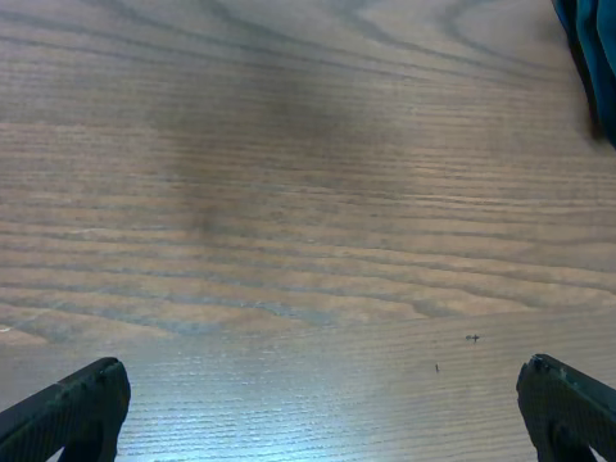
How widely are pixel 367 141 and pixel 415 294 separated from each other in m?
0.122

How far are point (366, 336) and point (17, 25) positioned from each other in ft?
1.069

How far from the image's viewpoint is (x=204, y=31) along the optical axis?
317 millimetres

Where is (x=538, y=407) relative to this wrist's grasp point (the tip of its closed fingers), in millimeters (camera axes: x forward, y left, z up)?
(-9, -46, -4)

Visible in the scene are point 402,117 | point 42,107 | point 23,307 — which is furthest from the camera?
point 402,117

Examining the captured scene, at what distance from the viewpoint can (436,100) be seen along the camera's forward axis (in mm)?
341

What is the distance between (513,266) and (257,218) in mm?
206

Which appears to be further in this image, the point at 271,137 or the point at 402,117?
the point at 402,117

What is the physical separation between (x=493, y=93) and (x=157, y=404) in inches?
13.92

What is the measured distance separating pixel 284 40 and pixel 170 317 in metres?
0.224

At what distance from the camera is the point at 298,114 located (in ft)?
1.043

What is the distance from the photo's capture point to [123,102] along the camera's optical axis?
297 mm

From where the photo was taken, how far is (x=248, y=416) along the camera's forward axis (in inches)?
10.77

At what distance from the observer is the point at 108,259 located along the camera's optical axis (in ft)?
0.907

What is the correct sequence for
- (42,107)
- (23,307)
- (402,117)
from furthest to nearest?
(402,117) > (42,107) > (23,307)

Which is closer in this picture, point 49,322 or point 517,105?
point 49,322

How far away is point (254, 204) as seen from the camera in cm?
30.0

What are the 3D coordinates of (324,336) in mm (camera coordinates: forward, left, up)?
(291, -11, -74)

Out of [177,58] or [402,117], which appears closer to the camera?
[177,58]

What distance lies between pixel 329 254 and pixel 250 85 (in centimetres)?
14.0

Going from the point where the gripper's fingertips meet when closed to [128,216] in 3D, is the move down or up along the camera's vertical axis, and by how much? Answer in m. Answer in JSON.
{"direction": "up", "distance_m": 0.044}

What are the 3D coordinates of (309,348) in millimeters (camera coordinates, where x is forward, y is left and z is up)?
(288, -2, -81)

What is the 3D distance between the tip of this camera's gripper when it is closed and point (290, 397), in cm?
20.1

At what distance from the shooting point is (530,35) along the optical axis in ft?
1.216

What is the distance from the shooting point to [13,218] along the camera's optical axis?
0.891 ft

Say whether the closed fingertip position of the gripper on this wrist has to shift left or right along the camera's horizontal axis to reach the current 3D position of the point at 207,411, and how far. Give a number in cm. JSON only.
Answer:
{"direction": "left", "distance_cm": 6.8}

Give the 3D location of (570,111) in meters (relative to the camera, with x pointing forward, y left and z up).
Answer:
(0.363, -0.237, 0.108)
